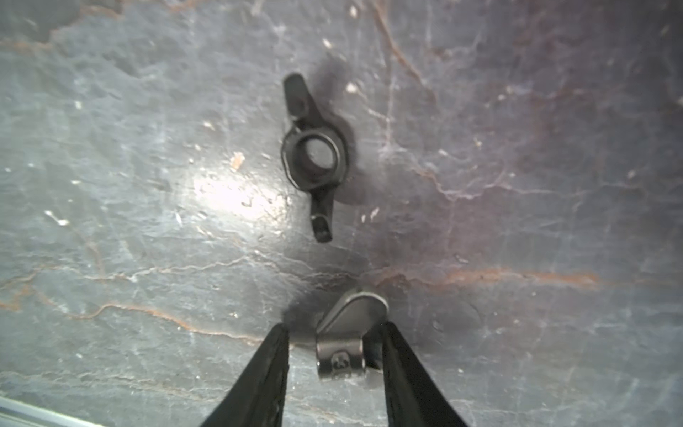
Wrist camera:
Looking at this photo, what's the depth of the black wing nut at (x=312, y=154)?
Maybe 7.6 centimetres.
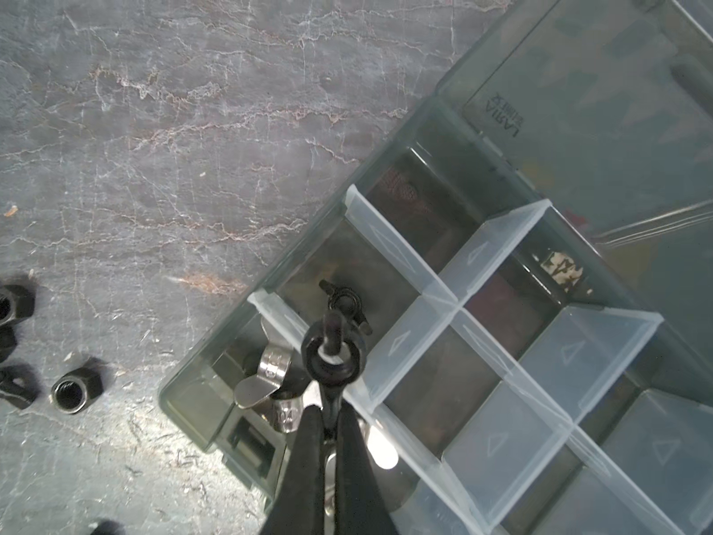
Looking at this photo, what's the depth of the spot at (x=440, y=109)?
Maybe 15.8 centimetres.
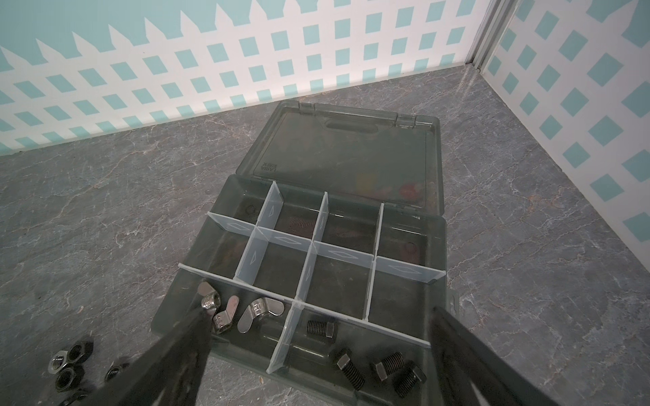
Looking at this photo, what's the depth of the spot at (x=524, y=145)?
Maybe 37.3 centimetres.
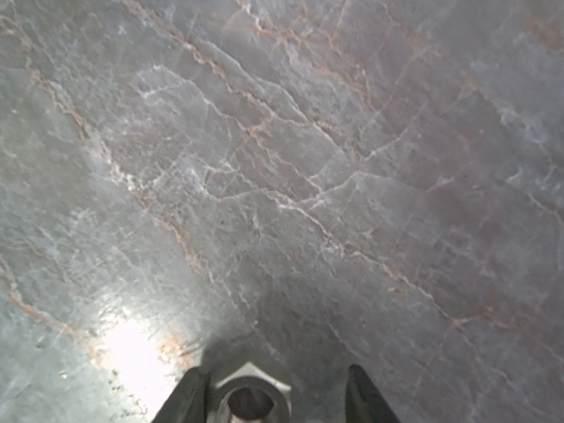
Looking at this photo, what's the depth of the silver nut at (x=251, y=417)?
Maybe 10.0 centimetres.
